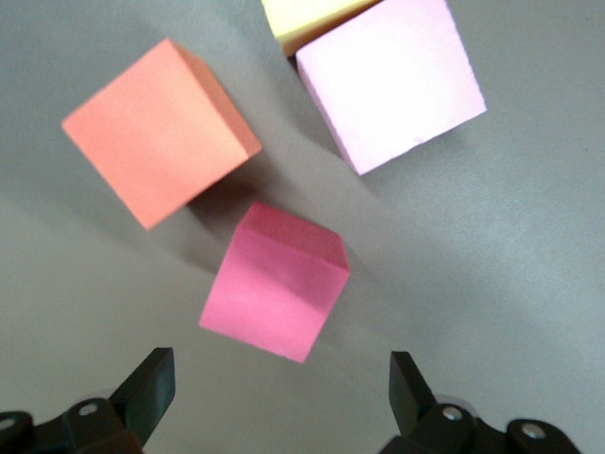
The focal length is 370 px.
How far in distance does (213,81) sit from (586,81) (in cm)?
21.2

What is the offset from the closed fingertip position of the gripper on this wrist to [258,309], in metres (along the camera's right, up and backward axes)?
(-0.014, 0.022, -0.022)

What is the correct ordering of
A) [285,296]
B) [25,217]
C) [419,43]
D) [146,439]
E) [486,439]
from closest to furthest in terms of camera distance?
[486,439] → [146,439] → [419,43] → [285,296] → [25,217]

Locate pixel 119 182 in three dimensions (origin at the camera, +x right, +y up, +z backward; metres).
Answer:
(-0.086, 0.023, -0.169)

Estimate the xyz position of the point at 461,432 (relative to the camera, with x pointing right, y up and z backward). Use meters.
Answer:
(0.041, -0.053, -0.096)

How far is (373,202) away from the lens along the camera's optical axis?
232 mm

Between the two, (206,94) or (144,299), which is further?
(144,299)

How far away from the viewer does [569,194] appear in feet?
0.750

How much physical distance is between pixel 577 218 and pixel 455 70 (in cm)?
14.9

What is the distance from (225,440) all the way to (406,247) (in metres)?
0.209

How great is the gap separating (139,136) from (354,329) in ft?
0.602

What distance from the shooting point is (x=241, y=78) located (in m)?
0.211

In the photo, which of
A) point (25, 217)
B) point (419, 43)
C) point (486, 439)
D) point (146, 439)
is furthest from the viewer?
point (25, 217)

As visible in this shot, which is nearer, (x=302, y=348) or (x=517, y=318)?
(x=302, y=348)

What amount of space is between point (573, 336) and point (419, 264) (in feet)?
0.419

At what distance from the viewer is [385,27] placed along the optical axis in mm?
150

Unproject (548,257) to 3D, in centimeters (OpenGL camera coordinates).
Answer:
(16.2, -1.8, -24.1)

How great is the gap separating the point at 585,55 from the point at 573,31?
15 mm

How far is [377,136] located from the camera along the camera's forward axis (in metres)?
0.163

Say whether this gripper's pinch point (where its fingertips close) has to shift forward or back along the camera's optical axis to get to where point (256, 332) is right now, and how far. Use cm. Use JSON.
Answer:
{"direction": "forward", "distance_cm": 2.6}

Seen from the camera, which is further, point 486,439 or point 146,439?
point 146,439

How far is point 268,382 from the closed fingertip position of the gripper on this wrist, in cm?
12.1

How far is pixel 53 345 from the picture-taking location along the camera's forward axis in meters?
0.265

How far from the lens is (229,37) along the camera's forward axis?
8.07 inches

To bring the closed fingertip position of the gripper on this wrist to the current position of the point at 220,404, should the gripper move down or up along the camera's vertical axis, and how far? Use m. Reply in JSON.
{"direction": "down", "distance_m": 0.070}

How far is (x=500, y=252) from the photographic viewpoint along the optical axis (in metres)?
0.241

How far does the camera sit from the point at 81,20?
0.666 ft
